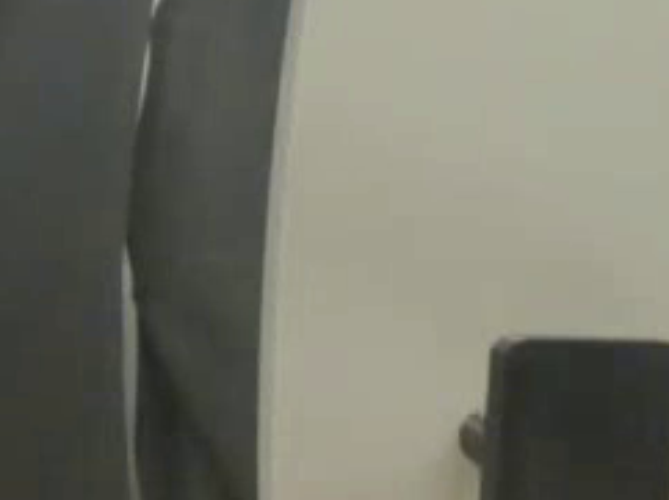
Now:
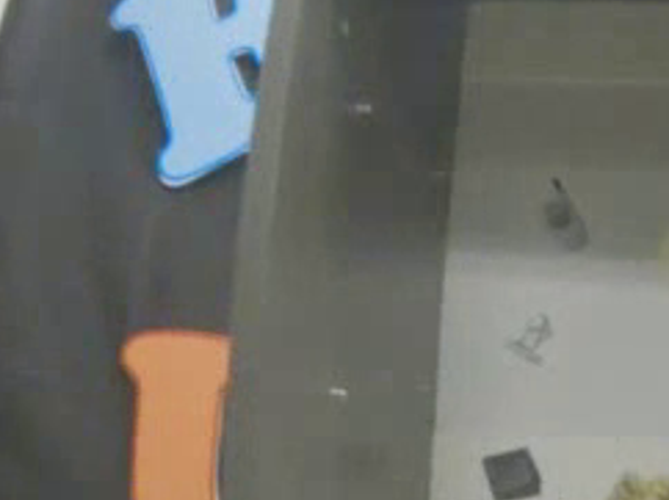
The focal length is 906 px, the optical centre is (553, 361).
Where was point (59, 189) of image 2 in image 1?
[240, 96]
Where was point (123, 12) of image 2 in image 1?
out of view
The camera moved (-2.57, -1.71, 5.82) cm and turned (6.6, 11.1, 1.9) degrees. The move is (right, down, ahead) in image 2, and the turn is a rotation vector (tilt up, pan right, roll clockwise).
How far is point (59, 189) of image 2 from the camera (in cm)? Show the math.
Same point in image 1: (240, 96)
Lens distortion: too large to triangulate
Depth ~ 93.8 cm
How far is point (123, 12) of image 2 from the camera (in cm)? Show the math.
Same point in image 1: out of view, so can't triangulate
Depth ~ 94.9 cm
